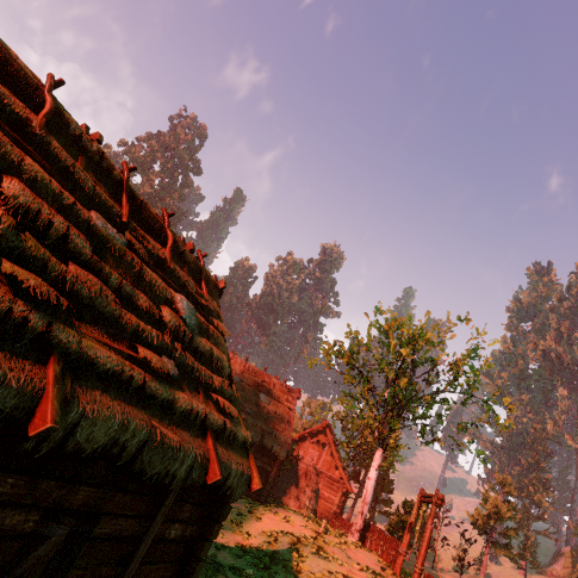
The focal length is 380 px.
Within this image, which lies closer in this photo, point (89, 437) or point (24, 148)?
point (89, 437)

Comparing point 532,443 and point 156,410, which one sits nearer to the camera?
point 156,410

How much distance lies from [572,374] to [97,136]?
90.0 metres

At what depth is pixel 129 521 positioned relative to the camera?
22.9 ft

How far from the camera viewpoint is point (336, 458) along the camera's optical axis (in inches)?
1527

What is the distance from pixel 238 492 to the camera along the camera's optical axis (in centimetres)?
914

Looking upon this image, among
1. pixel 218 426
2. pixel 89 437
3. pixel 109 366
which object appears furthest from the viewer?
pixel 218 426

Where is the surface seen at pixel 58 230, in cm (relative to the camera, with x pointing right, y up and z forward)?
(-354, 93, 600)

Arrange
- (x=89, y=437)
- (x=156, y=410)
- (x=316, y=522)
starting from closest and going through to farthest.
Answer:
(x=89, y=437) < (x=156, y=410) < (x=316, y=522)

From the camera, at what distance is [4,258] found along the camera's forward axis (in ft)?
16.4

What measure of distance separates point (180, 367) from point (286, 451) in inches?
810

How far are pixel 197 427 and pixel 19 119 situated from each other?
6.37 m

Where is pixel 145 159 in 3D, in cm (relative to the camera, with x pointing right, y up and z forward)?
(-2911, 2683, 7750)

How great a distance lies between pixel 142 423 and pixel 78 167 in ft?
16.1

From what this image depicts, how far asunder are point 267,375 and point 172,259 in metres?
22.7

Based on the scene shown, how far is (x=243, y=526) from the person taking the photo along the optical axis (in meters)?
19.6

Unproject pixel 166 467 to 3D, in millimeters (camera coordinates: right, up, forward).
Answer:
(-2057, -2992, 6797)

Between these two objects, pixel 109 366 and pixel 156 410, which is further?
pixel 156 410

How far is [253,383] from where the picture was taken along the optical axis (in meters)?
30.1

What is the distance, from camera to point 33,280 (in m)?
4.95

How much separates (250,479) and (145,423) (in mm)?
4143

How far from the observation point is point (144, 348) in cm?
708

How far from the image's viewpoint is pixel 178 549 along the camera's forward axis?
27.5 ft
